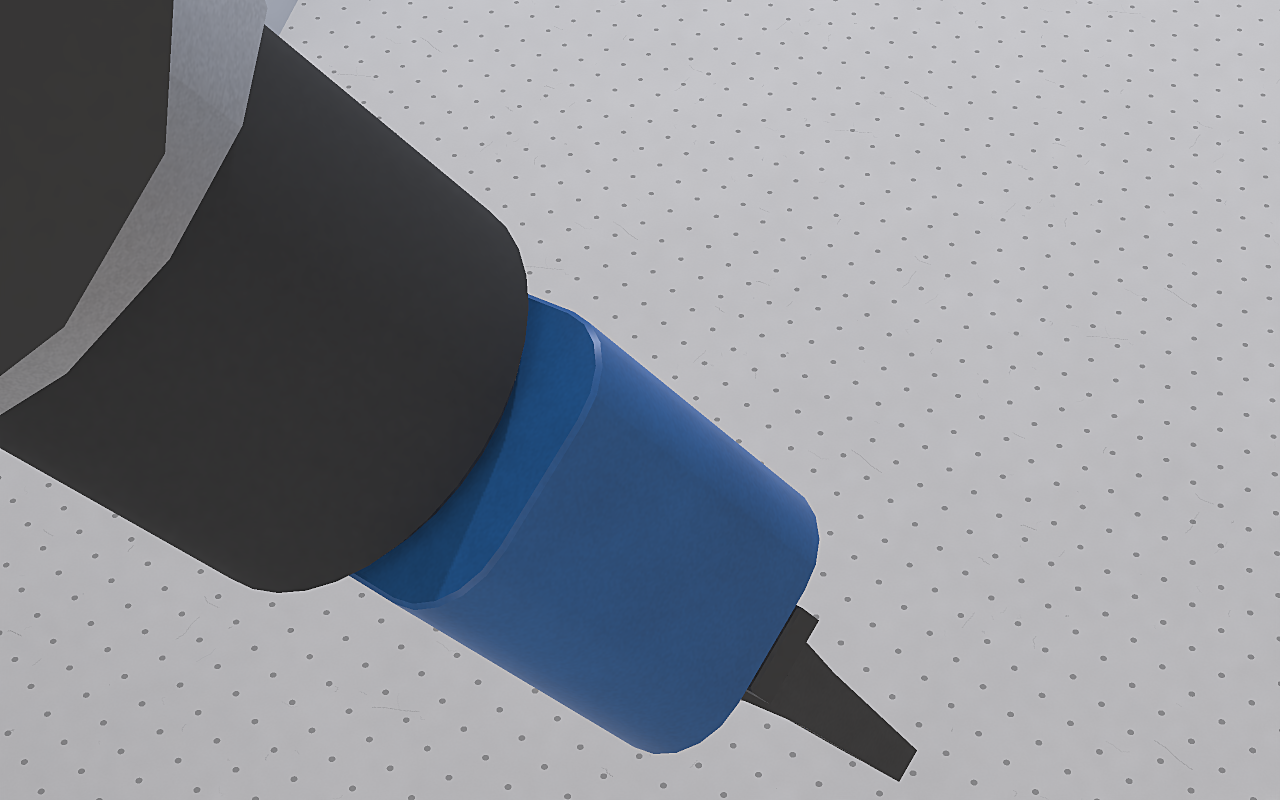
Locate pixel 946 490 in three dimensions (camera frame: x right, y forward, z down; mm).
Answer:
(110, 761, 33)

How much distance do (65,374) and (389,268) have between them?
4.4cm

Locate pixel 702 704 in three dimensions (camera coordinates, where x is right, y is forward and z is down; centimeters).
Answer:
(0.9, 31.9, 4.6)

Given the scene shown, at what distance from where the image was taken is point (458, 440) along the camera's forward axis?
0.288 meters

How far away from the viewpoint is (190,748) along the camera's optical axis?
68.2 cm

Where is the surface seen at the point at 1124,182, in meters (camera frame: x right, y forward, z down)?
(0.203, 0.885, -0.091)

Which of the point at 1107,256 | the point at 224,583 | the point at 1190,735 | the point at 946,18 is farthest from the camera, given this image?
the point at 946,18

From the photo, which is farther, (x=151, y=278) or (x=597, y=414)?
(x=597, y=414)

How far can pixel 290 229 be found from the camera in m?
0.264

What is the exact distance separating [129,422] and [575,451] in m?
0.060

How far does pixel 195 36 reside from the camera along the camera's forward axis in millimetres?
246

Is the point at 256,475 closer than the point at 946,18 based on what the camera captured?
Yes

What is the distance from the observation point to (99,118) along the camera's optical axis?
0.215 meters

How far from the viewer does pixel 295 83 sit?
27.2 centimetres

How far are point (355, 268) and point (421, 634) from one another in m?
0.455

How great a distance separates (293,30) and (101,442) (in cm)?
72.5

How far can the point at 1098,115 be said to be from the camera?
3.012 feet

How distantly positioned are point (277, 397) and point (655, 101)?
0.672 meters

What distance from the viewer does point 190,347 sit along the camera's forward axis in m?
0.259

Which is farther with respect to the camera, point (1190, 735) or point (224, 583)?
point (224, 583)

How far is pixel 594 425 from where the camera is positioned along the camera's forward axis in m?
0.289

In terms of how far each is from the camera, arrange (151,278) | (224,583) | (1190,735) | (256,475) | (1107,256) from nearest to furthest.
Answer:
1. (151,278)
2. (256,475)
3. (1190,735)
4. (224,583)
5. (1107,256)

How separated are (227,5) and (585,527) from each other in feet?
0.286
